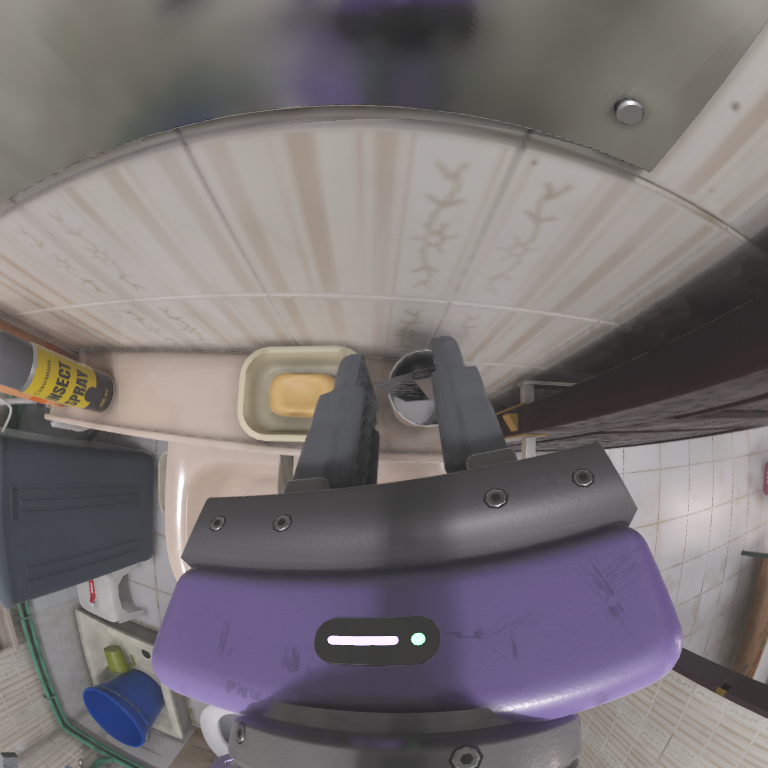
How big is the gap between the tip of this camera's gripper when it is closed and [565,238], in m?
0.129

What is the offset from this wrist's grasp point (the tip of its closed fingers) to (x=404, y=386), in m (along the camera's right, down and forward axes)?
(0.001, 0.007, 0.013)

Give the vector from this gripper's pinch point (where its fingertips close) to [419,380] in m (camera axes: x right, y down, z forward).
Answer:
(0.007, 0.004, -0.007)

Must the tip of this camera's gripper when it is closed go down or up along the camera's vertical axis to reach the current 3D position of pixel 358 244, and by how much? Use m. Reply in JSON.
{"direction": "up", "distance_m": 0.080}

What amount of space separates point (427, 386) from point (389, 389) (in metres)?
0.020

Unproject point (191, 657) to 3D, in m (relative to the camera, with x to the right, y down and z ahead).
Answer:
(-0.034, 0.048, 0.038)

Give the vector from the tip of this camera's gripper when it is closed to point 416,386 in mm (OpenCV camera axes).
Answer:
(8, 7, 16)

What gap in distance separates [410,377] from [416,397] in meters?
0.097

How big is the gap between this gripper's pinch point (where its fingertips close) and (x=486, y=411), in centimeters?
6.5

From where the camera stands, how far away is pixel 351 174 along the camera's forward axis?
13.8 centimetres

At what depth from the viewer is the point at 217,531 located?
65 mm

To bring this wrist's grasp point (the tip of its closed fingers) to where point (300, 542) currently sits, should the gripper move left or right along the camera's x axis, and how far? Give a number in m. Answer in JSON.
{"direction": "left", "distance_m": 0.025}

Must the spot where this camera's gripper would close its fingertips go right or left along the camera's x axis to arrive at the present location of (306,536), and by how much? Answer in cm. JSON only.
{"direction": "left", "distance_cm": 2.4}

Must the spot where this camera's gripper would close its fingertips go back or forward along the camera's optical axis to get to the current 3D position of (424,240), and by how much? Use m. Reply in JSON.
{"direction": "forward", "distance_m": 0.035}

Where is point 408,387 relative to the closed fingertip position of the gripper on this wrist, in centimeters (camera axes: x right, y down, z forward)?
(0.4, 0.7, 2.0)

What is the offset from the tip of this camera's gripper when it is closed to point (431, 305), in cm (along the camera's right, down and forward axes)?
(3.1, -6.0, 12.1)

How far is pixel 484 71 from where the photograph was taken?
7.4 centimetres

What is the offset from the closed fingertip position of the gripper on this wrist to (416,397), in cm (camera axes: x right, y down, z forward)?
(1.5, 1.5, 8.7)

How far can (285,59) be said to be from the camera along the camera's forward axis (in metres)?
0.071
